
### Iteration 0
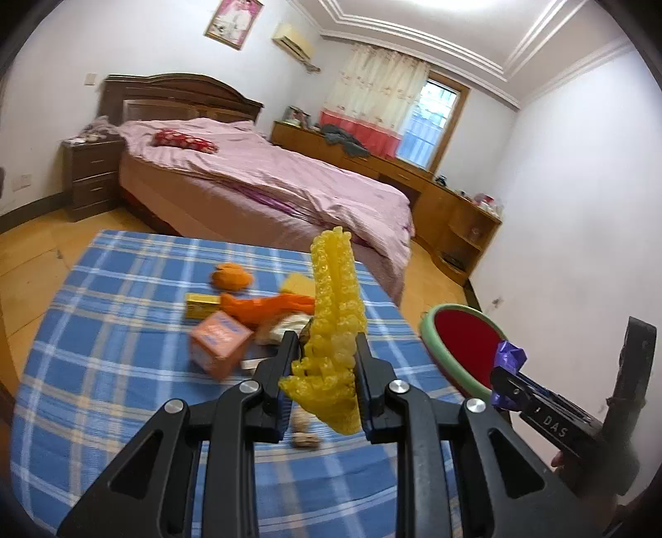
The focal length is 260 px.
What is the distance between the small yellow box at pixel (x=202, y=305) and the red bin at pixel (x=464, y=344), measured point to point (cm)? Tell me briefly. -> About 54.4 cm apart.
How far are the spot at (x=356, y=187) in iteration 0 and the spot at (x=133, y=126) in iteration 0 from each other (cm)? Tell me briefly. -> That's roughly 172.2 cm.

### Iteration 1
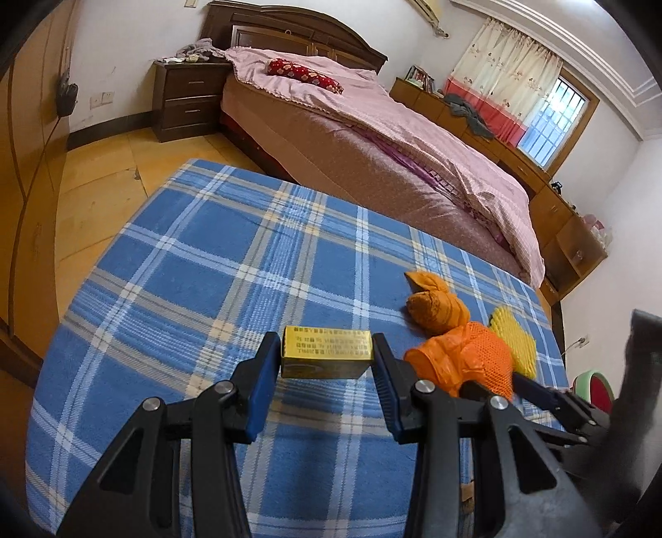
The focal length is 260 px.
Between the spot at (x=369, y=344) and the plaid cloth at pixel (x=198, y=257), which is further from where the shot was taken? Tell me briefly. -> The plaid cloth at pixel (x=198, y=257), it's more distant.
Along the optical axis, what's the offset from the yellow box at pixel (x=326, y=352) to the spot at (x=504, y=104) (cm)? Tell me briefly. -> It's 192.1 cm farther away.
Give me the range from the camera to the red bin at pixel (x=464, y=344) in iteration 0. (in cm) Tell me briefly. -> About 52.1 cm.
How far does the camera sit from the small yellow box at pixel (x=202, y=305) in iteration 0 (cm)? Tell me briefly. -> 27.1 cm from the camera.

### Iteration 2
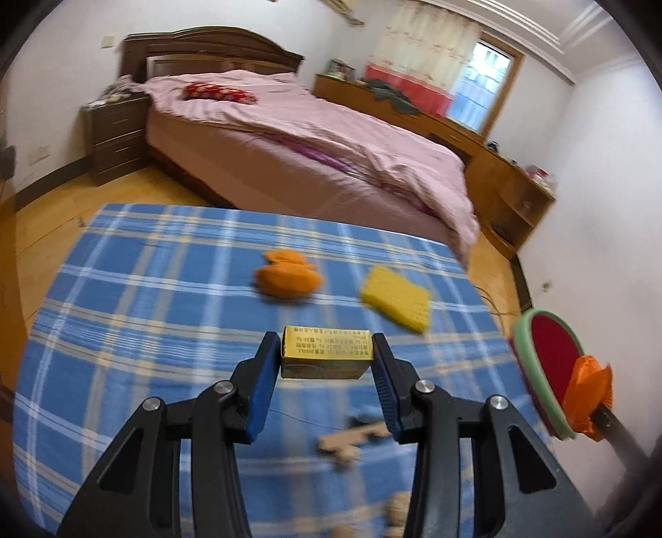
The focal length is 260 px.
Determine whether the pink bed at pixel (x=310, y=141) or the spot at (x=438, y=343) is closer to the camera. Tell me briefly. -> The spot at (x=438, y=343) is nearer the lens.
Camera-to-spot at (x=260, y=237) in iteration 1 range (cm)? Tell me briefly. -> 19.4 cm.
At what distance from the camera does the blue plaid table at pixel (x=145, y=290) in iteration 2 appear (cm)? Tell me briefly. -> Maybe 18.8 cm.

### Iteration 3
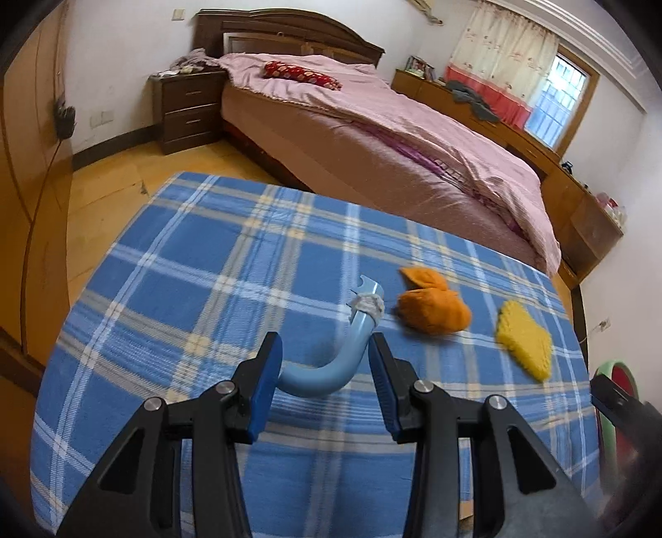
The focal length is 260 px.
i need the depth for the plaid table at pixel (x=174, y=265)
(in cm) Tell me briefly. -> The depth is 15.9 cm.
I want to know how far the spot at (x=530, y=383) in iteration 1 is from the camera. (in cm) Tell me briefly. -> 15.4 cm or so.
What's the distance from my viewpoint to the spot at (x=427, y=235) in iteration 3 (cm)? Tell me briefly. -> Around 26.2 cm.
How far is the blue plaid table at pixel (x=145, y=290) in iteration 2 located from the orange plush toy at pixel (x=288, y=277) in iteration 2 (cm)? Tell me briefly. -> Estimated: 13.6 cm.
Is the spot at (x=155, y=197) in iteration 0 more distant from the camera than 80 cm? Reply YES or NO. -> YES
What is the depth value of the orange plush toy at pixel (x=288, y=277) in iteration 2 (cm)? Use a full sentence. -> The camera is 22.5 cm from the orange plush toy at pixel (x=288, y=277) in iteration 2.
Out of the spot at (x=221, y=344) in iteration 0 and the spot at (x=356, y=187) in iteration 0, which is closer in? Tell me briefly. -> Going with the spot at (x=221, y=344) in iteration 0.
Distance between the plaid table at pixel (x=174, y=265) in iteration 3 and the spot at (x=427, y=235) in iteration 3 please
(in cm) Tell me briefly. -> Straight line: 24.5 cm.
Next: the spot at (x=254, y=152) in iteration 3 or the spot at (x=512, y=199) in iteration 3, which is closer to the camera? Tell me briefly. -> The spot at (x=512, y=199) in iteration 3, it seems.
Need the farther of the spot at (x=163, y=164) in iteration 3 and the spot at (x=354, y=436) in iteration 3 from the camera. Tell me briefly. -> Looks like the spot at (x=163, y=164) in iteration 3.
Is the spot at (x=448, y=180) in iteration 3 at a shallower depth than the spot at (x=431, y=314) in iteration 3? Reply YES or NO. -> NO
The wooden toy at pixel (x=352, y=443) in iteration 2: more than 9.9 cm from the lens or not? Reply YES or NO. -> YES
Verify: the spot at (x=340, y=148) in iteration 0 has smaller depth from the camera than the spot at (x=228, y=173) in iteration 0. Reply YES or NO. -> NO
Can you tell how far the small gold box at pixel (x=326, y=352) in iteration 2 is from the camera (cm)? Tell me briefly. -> It's about 10.5 cm away.
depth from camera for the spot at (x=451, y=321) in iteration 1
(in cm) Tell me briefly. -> It's about 18.5 cm away.
